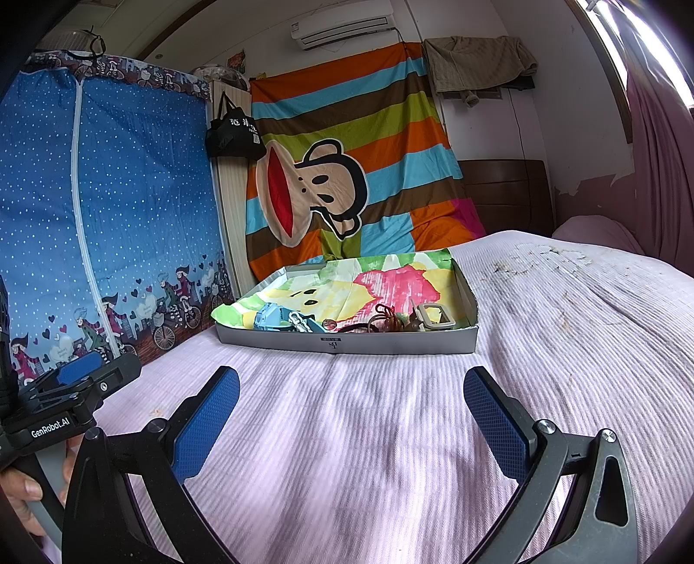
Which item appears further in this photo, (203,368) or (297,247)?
(297,247)

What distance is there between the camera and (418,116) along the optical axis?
135.2cm

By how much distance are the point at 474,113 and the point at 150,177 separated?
73.07 inches

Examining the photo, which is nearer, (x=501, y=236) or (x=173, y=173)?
(x=501, y=236)

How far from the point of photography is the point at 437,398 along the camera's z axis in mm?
202

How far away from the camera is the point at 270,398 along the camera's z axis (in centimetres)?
23.6

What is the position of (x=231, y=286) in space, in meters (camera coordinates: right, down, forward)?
(-0.626, -0.033, 1.336)

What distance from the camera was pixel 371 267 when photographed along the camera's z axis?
0.502 meters

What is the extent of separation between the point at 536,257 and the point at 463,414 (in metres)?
0.352

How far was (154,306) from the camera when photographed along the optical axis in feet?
2.577

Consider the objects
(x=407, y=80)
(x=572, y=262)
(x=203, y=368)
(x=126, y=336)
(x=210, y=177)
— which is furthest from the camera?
(x=407, y=80)

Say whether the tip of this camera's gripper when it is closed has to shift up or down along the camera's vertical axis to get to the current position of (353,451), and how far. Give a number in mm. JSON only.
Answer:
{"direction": "down", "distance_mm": 80}

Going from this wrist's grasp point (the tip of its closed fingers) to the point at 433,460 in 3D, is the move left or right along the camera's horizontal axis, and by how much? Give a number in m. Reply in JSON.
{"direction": "right", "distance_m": 0.057}

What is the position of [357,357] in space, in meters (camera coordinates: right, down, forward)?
(0.009, 0.071, 0.286)

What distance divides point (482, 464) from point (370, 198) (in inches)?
59.06

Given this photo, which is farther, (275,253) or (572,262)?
(275,253)

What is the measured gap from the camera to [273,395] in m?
0.242

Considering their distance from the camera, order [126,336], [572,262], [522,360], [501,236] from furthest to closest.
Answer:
[126,336] > [501,236] > [572,262] > [522,360]

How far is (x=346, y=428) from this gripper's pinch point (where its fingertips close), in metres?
0.095

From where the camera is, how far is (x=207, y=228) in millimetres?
1102

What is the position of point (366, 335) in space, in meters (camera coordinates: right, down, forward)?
(0.019, 0.046, 0.282)

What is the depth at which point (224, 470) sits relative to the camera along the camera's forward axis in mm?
151

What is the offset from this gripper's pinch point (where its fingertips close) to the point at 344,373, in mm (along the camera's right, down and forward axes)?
(-6, 46, 134)

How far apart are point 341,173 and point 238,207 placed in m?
0.649

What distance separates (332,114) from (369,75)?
40.4cm

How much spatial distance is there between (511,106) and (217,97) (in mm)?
1873

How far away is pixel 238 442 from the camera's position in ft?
0.597
